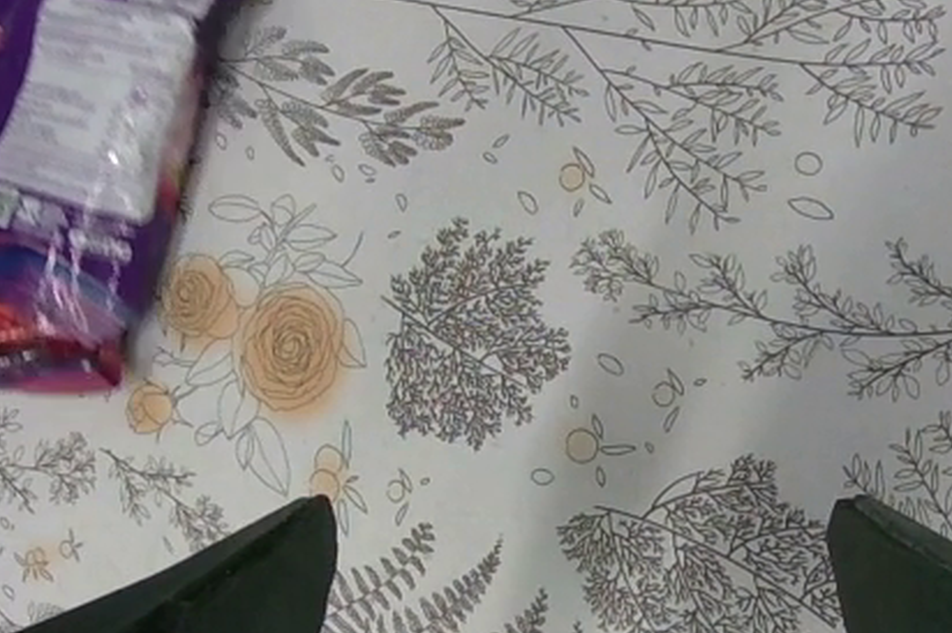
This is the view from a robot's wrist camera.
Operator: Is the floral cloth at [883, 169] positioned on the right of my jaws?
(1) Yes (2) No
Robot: 1
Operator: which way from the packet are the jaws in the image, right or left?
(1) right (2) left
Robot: 1
